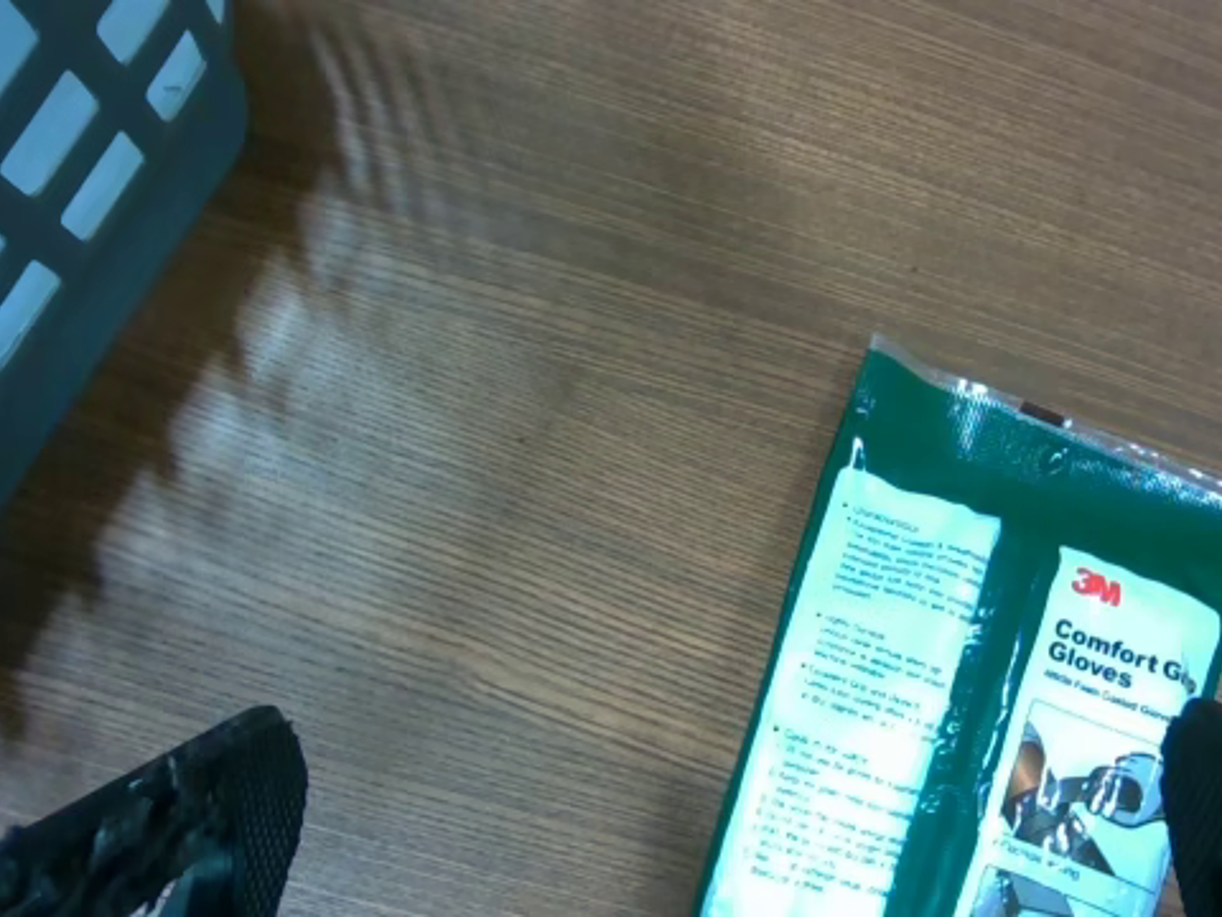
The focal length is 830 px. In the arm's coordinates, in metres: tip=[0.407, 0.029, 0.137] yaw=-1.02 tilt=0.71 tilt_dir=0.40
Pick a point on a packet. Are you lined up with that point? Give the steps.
Packet: pixel (1001, 640)
Where the gripper would land if lowered straight down: (666, 699)
Offset right in the picture: about 0.096 m
Offset up in the picture: about 0.017 m
Picture right, in the arm's axes = (cos(yaw), sin(yaw)) = (cos(-1.02), sin(-1.02)) = (0.523, -0.852)
Picture up, in the arm's axes = (-sin(yaw), cos(yaw)) = (0.852, 0.523)
Move = offset right * picture right + offset up * picture up = 0.096 * (0.523, -0.852) + 0.017 * (0.852, 0.523) = (0.065, -0.073) m
New position = tip + move = (0.407, 0.029) + (0.065, -0.073) = (0.472, -0.044) m
Length of the move = sqrt(0.065^2 + (-0.073)^2) = 0.098 m
Lined up (within 0.02 m)? 0.098 >= 0.02, so no
